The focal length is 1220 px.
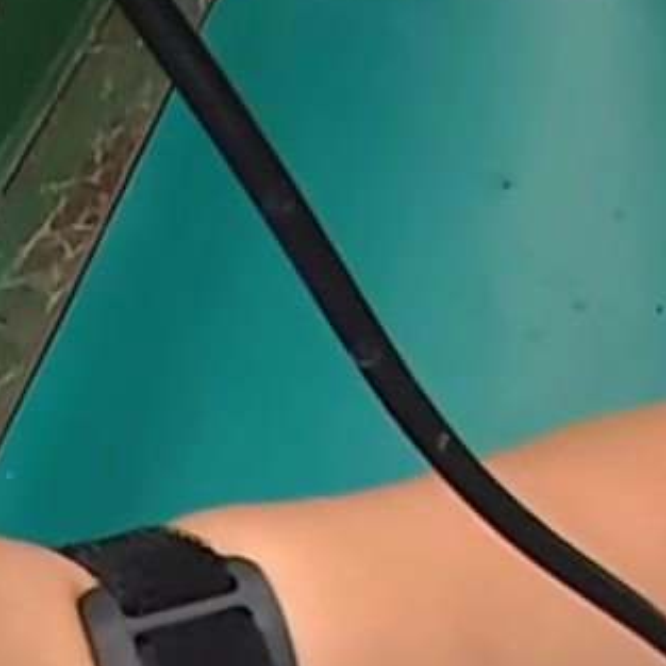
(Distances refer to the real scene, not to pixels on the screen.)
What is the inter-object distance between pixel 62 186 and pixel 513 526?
1.176 ft

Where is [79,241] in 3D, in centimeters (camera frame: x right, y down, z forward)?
(-10.1, -3.7, 48.6)

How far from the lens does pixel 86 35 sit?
0.584 meters

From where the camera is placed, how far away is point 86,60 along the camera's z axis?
1.861ft

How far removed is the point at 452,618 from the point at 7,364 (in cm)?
25.8

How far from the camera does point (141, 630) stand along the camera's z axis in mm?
200

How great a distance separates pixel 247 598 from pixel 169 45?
10.4 centimetres

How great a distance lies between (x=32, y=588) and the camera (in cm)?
19.5

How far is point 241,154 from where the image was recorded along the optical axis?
0.154m

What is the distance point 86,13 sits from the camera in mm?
590

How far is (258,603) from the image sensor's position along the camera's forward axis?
0.701 ft

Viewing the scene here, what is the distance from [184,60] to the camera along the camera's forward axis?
0.148 meters

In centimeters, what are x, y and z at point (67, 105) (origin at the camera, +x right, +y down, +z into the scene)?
(-11.9, -10.2, 54.2)

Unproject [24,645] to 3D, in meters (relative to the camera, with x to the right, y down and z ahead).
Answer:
(-0.046, 0.047, 0.186)

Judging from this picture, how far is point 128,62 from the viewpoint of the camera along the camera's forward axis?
56.0 centimetres
